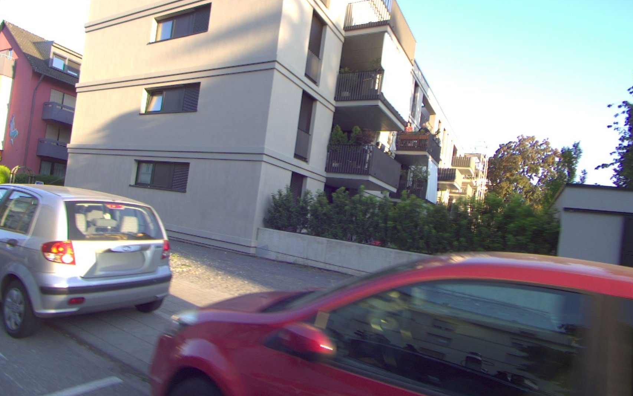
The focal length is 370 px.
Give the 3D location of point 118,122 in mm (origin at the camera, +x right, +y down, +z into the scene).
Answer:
(-8631, -3160, 15829)

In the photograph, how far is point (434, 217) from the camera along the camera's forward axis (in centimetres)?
938

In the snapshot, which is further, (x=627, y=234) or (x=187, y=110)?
(x=187, y=110)

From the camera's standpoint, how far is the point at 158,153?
46.5 feet

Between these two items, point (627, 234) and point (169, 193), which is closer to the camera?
point (627, 234)

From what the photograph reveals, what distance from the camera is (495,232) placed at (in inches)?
338

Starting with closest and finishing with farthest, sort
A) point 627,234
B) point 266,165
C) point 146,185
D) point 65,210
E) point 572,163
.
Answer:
point 65,210 < point 627,234 < point 266,165 < point 146,185 < point 572,163

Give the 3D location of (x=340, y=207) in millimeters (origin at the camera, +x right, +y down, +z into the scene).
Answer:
(700, 266, 10761)

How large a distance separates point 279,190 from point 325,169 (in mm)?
4147

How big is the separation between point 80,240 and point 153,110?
1295 centimetres

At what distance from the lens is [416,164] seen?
25486 millimetres

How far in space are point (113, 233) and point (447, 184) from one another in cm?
3159

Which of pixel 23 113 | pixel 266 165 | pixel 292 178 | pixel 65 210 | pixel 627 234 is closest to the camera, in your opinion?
pixel 65 210

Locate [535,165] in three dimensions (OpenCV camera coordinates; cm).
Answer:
(2947, -419, 5061)

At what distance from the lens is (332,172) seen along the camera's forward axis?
15188mm

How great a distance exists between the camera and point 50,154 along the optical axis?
2753 centimetres

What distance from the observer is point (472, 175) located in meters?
43.4

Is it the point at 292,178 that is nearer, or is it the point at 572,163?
the point at 292,178

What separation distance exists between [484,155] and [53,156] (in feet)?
182

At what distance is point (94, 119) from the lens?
16809 millimetres

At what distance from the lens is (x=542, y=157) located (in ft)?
168

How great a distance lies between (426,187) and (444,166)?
670 inches

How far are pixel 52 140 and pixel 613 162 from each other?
120ft
